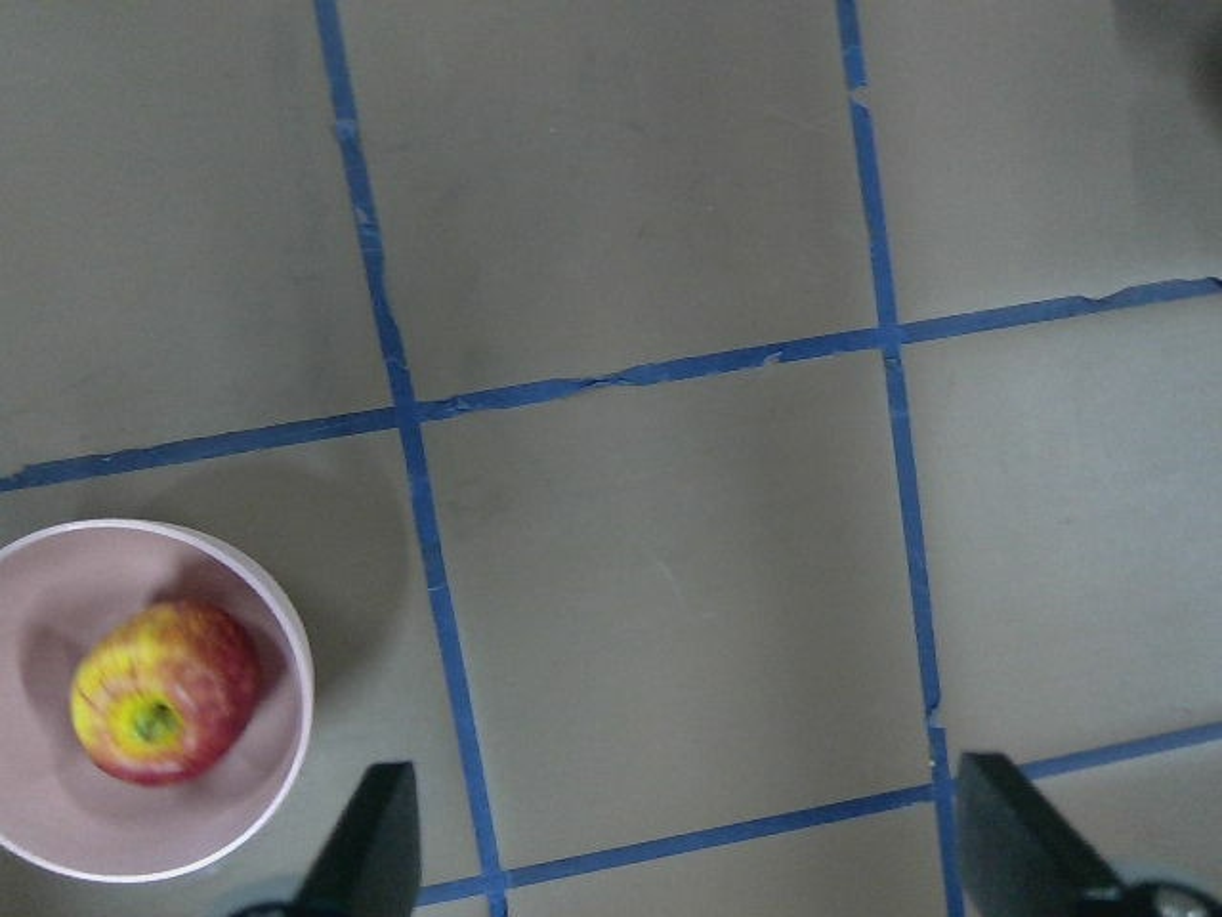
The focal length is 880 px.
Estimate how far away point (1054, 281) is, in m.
0.437
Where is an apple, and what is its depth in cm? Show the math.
Pixel: (167, 686)
Endpoints: (117, 626), (217, 759)
Apparent size = sqrt((217 - 117)^2 + (759 - 626)^2) = 166 px
Real size: about 6.9 cm
Depth = focal length * real size / apparent size = 880 * 6.9 / 166 = 36.6 cm
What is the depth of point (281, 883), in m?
0.435
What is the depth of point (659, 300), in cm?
41.8
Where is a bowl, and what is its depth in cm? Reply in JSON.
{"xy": [73, 577], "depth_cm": 39.4}
